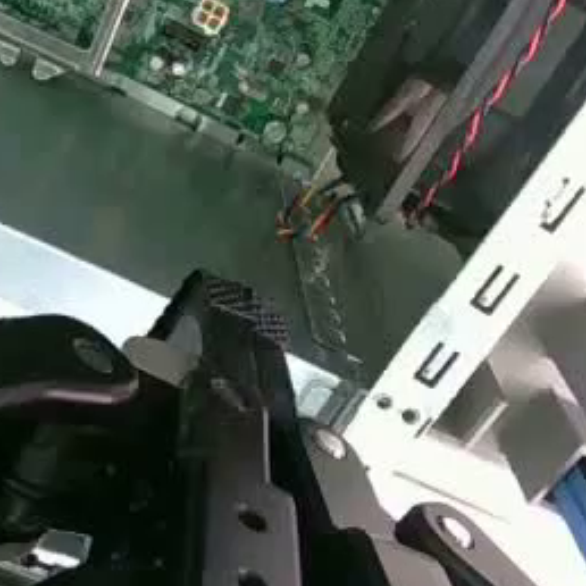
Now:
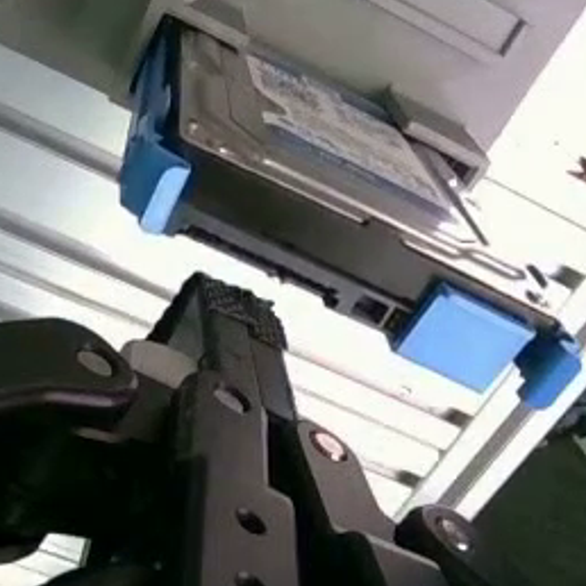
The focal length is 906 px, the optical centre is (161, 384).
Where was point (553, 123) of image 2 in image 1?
out of view
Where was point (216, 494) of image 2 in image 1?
on the gripper
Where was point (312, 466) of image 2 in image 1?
on the gripper
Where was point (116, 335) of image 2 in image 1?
out of view
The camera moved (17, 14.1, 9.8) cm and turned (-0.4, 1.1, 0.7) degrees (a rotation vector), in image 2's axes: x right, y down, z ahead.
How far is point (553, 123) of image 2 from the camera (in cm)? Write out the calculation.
In image 1: out of view, so can't triangulate
Depth ≈ 34.3 cm
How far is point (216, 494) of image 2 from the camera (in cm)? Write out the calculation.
In image 1: it moves with the camera, so can't triangulate
Depth ≈ 9.6 cm
